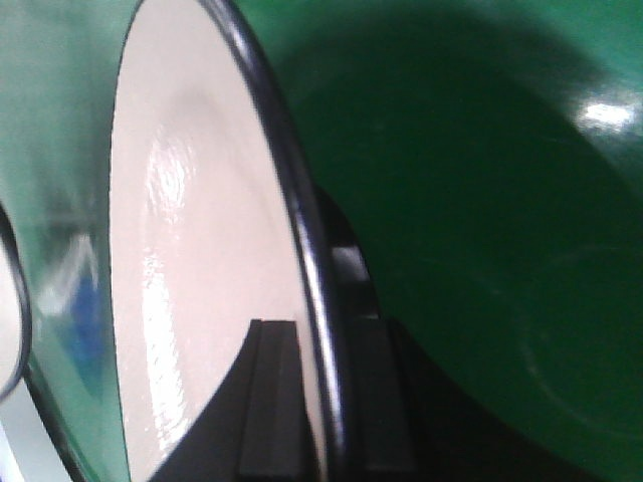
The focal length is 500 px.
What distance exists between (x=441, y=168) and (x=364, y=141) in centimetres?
3.5

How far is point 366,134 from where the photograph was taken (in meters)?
0.18

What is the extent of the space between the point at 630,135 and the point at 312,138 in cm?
11.5

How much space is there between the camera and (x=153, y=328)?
0.752 ft

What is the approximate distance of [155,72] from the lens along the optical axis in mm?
168

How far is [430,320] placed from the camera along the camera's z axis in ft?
0.57

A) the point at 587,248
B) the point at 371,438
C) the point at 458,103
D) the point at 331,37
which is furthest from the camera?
the point at 331,37

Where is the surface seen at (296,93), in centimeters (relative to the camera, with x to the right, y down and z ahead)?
(-0.9, -5.5, 20.9)

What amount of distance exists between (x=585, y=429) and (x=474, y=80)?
10.3cm

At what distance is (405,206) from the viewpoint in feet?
0.57

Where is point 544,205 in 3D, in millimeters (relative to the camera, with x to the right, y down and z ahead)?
(63, -5, 139)

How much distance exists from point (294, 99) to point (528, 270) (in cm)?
11.7

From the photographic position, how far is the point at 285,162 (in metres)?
0.09

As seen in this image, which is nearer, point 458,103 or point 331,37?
point 458,103

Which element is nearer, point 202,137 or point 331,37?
point 202,137

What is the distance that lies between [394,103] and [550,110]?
0.05m

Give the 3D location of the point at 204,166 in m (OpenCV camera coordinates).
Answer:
(-0.039, -0.020, 0.170)

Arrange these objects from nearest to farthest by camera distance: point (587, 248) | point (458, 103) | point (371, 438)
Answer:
point (371, 438)
point (587, 248)
point (458, 103)

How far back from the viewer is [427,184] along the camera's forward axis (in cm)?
16.7

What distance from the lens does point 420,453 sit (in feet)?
0.23

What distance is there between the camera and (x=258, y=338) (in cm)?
9.8

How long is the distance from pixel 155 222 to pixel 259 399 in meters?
0.16

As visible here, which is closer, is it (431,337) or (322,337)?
(322,337)
